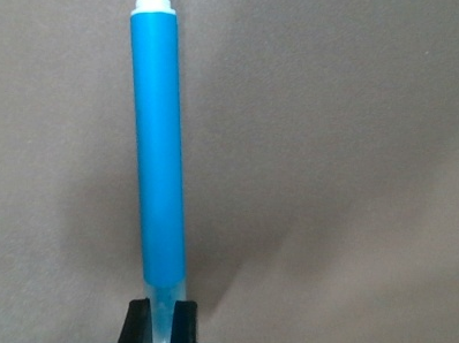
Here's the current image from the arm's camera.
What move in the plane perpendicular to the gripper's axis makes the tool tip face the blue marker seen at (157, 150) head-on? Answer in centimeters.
0.0 centimeters left, 6.6 centimeters up
